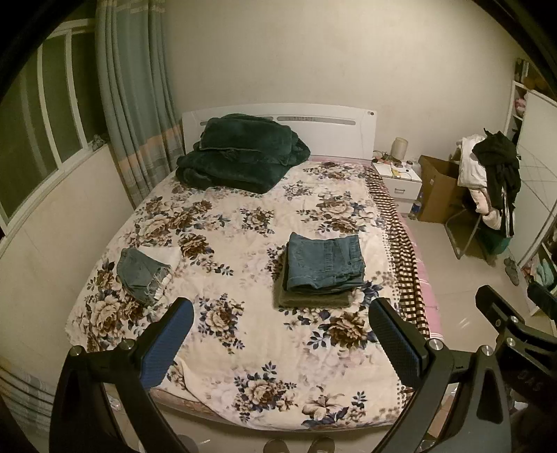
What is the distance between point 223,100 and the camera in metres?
1.516

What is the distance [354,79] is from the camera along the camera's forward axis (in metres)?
1.325

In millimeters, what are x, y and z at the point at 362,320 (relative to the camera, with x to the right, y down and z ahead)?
(297, 311, 689)

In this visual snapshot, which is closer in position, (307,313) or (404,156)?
(307,313)

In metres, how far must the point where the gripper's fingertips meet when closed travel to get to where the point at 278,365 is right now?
0.611

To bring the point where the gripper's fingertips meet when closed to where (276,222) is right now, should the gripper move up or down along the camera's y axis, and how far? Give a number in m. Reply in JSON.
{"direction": "up", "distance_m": 0.103}

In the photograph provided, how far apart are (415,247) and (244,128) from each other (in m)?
1.360

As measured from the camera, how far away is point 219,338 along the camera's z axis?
65.2 cm

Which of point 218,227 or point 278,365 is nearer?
point 278,365

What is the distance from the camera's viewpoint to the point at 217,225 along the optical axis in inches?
41.30

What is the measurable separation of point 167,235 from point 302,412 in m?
0.991

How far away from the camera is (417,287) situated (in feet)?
2.457

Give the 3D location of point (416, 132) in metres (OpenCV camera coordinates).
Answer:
(1.281, -0.984, 1.539)

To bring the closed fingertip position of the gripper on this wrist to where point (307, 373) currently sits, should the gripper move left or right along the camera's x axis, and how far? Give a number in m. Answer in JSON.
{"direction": "right", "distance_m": 0.084}

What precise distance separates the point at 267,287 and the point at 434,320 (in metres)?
0.723

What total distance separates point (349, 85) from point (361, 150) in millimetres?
598

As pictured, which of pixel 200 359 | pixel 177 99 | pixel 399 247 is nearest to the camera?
pixel 200 359

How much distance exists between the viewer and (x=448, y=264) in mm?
1460

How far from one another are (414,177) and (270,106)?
4.542 feet

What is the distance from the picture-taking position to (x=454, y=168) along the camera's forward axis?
5.314 ft

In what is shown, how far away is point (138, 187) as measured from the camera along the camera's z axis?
1.278 meters

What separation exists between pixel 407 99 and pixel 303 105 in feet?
3.167

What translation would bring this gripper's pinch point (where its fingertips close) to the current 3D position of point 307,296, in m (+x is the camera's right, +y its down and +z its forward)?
(0.093, 0.178, 0.591)

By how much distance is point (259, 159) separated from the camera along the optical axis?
1336 mm

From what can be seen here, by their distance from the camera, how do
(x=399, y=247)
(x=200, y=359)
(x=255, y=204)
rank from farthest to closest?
1. (x=255, y=204)
2. (x=399, y=247)
3. (x=200, y=359)

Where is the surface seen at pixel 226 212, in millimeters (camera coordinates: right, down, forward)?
(-299, -125, 1125)
